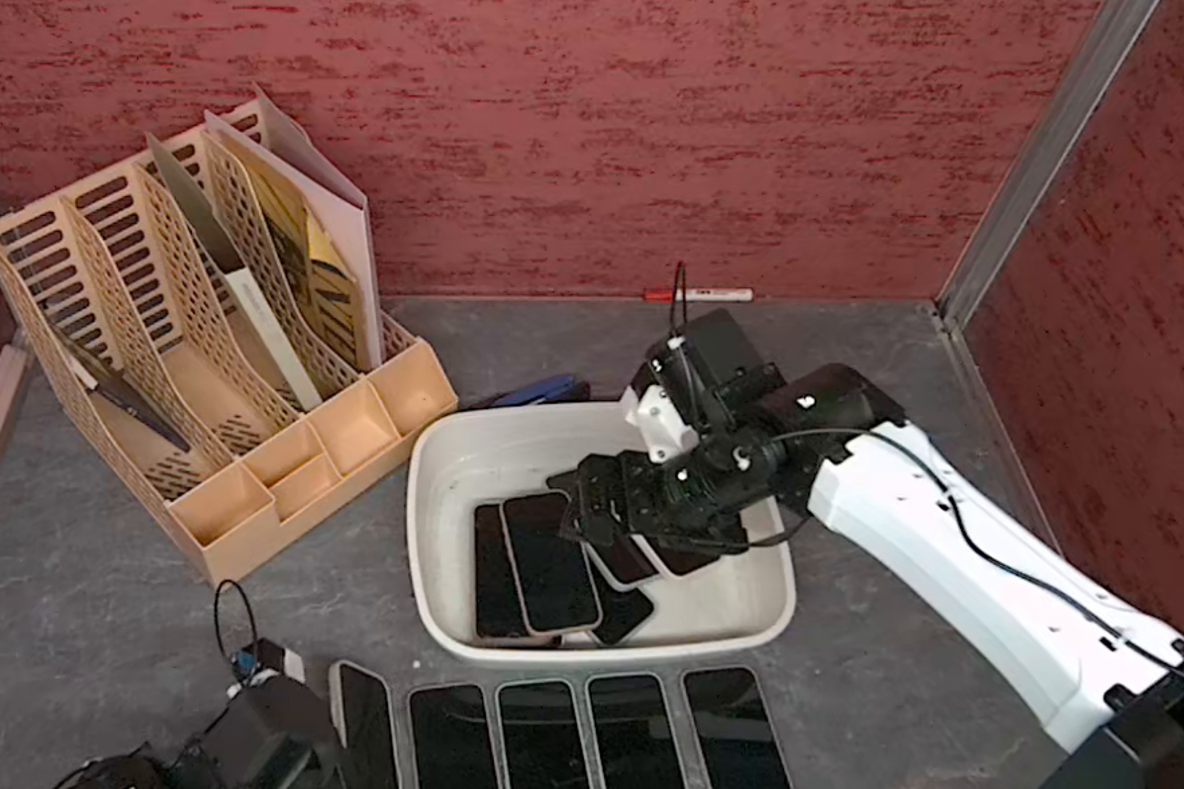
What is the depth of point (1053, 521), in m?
1.088
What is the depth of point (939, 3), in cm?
96.3
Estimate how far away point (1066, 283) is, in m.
1.061
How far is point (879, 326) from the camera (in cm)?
122.1
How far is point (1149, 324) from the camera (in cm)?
93.8
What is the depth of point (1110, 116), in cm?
99.5
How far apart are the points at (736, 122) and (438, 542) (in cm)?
56.1
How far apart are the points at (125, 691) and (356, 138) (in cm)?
62.5
